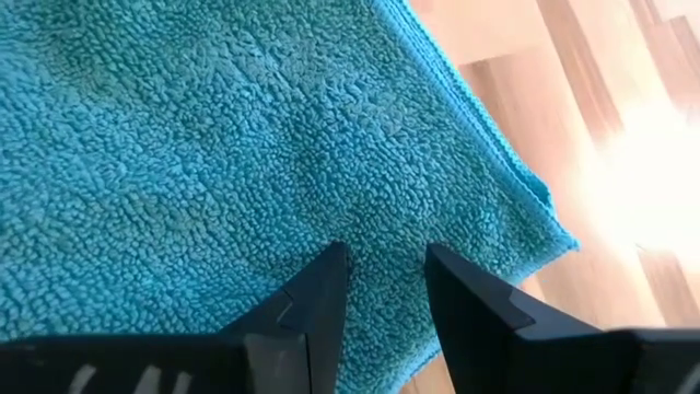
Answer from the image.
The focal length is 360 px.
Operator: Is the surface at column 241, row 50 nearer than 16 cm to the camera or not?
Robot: yep
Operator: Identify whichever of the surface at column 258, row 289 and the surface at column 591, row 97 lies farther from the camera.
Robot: the surface at column 591, row 97
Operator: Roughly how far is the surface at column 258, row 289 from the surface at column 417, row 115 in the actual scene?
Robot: roughly 7.3 cm
